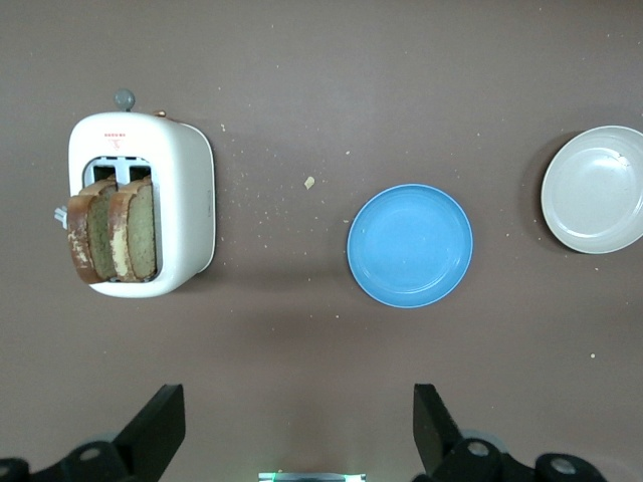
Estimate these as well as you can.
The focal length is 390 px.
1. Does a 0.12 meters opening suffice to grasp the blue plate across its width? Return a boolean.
false
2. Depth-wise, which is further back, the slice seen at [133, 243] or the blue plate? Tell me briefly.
The blue plate sits farther back.
